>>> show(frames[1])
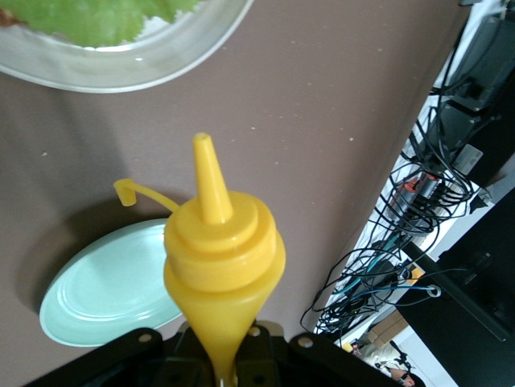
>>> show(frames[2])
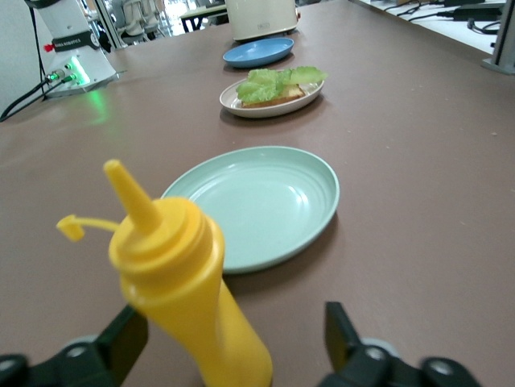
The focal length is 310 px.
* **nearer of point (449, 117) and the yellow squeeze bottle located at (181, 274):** The yellow squeeze bottle located at (181, 274).
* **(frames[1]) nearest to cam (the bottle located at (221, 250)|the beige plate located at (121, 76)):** The bottle.
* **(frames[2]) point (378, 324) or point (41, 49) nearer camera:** Point (378, 324).
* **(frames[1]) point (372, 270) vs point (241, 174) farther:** Point (372, 270).
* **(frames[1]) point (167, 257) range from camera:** 9.7 cm.
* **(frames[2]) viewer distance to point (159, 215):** 11.1 cm.
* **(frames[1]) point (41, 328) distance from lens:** 33.1 cm.
